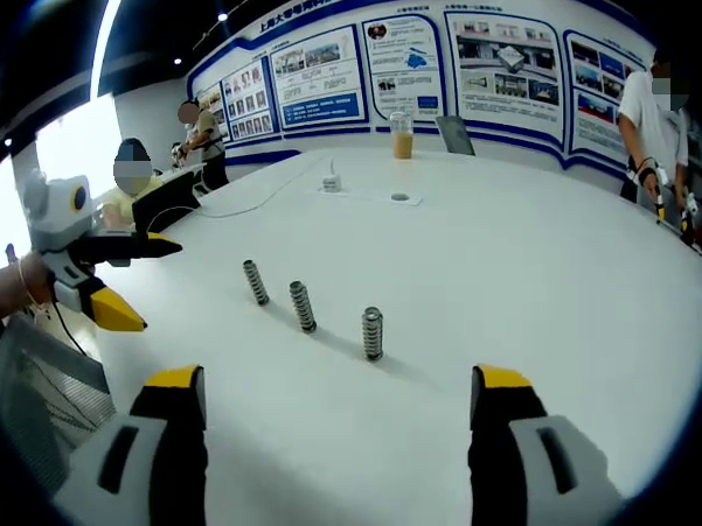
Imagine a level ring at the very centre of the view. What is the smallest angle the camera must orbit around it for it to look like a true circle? approx. 55°
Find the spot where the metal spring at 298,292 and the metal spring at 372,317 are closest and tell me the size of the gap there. approx. 61 mm
